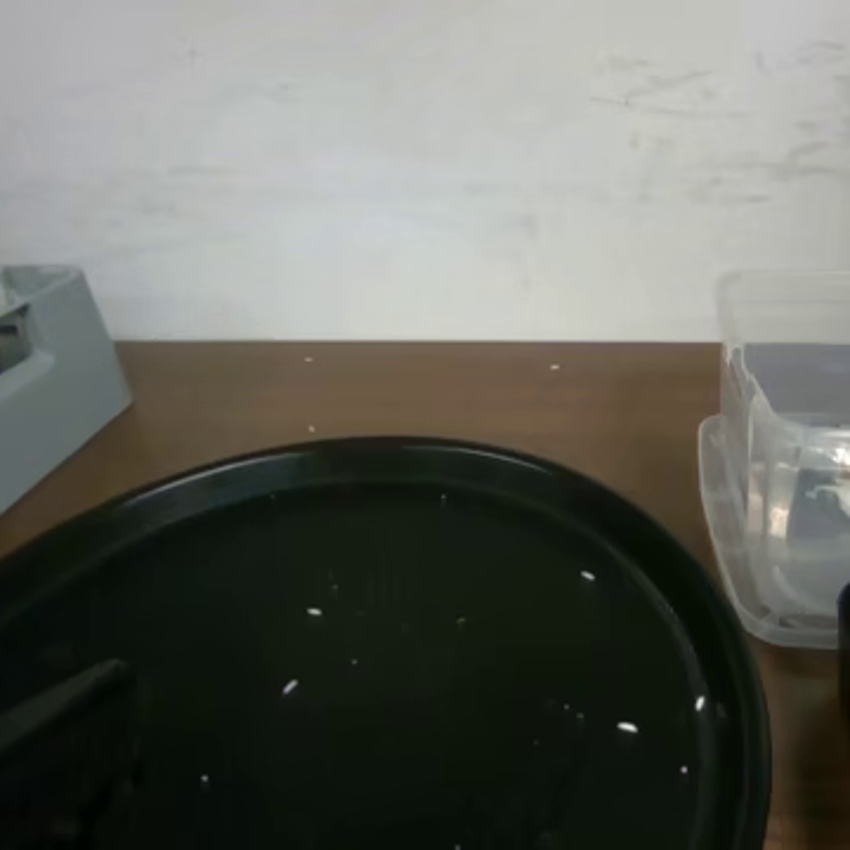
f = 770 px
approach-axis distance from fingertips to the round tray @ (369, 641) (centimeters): 19.6
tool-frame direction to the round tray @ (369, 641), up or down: down
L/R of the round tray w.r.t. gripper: left
